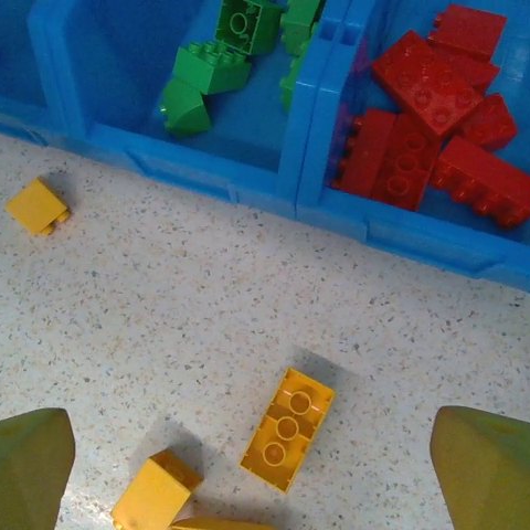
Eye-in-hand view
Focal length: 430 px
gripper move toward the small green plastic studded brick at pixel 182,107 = 0.046 meters left, then 0.040 meters up, then 0.256 meters forward.
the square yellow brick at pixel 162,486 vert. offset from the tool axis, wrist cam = 0.143 meters down.
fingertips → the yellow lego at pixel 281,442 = 0.171 meters.
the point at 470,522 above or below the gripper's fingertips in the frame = Below.
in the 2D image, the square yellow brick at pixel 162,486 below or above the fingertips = Below.
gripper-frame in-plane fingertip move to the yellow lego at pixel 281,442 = 0.019 meters right, then 0.128 meters down.
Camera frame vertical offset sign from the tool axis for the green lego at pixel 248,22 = Up.
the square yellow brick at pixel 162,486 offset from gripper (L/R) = 0.048 meters left.
